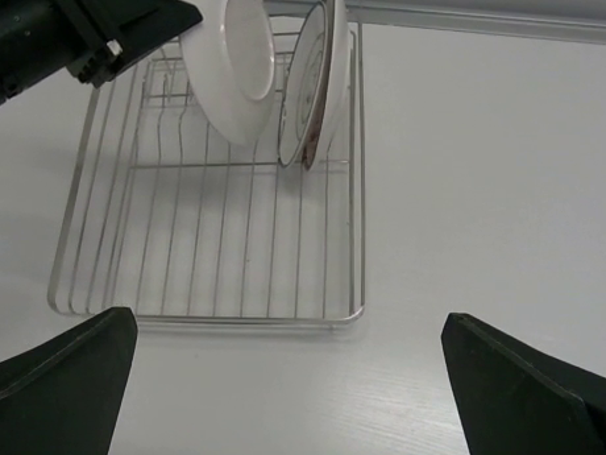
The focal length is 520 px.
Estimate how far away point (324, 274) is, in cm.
58.4
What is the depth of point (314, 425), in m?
0.53
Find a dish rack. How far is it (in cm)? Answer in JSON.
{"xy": [189, 230], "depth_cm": 62.8}
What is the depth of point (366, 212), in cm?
61.1
